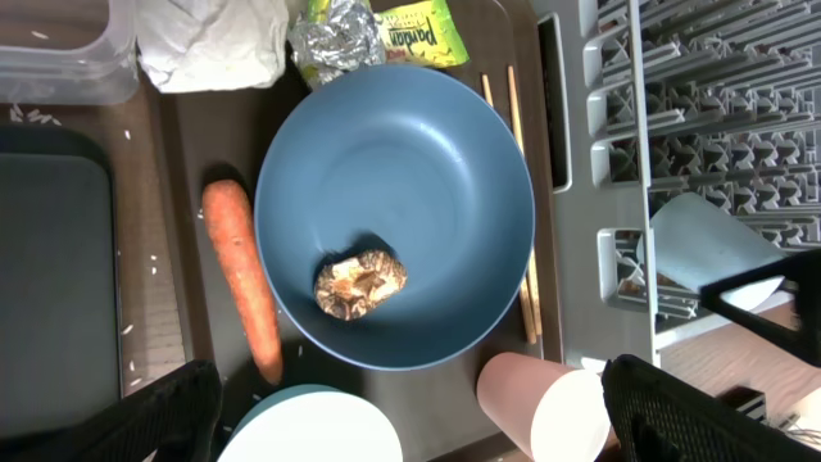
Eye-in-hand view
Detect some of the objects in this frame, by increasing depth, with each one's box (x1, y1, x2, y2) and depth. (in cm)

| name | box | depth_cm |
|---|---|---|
| clear plastic container | [0, 0, 139, 105] | 16.1 |
| carrot | [203, 180, 282, 384] | 24.6 |
| light blue cup | [219, 385, 403, 462] | 24.7 |
| brown tray | [153, 0, 561, 461] | 26.3 |
| pink cup | [477, 353, 611, 462] | 28.2 |
| brown mushroom | [314, 250, 407, 321] | 28.4 |
| crumpled aluminum foil | [287, 0, 385, 89] | 28.7 |
| green snack wrapper | [376, 0, 470, 68] | 31.9 |
| blue plate | [255, 65, 535, 370] | 32.3 |
| light blue cup | [650, 193, 785, 311] | 32.7 |
| wooden chopstick | [481, 73, 536, 344] | 37.2 |
| wooden chopstick | [507, 65, 543, 336] | 37.4 |
| gray dish rack | [532, 0, 821, 366] | 42.2 |

